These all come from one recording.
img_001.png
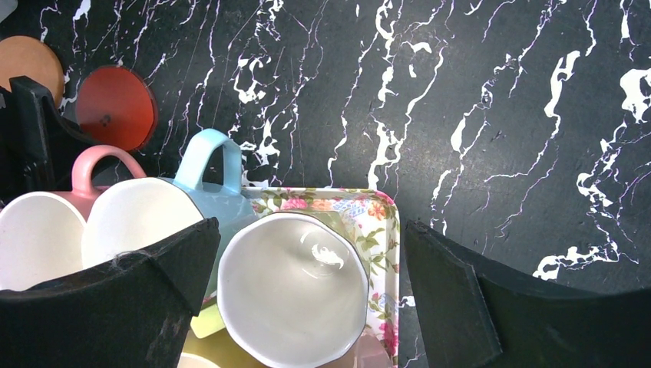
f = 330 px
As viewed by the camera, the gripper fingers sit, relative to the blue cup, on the right.
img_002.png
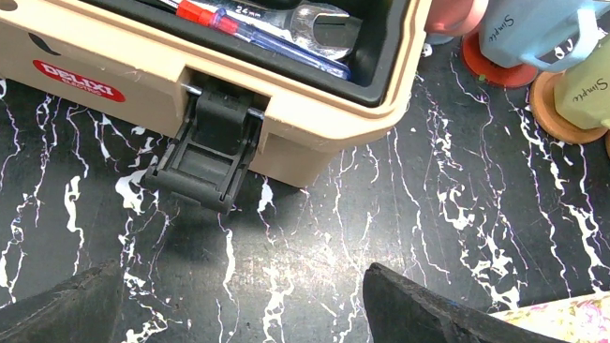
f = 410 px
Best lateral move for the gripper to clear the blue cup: left.
